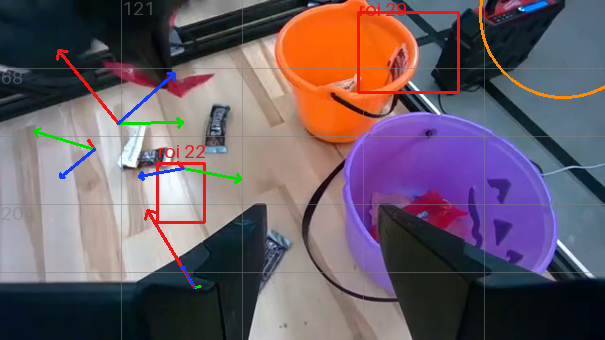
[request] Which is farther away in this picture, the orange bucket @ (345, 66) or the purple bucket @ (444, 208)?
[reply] The orange bucket.
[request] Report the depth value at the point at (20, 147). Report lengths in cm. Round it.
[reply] 46 centimeters.
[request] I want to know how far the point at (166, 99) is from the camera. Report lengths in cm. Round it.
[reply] 50 centimeters.
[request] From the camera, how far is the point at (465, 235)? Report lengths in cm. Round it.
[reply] 36 centimeters.
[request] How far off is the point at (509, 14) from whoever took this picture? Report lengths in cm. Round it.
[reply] 135 centimeters.
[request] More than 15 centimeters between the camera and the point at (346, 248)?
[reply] Yes.
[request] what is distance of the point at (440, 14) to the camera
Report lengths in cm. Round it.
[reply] 200 centimeters.
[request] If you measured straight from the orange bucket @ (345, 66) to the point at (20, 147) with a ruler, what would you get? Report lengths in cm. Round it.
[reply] 50 centimeters.
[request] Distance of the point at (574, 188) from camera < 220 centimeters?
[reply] Yes.
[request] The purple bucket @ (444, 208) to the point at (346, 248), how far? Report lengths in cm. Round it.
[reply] 13 centimeters.
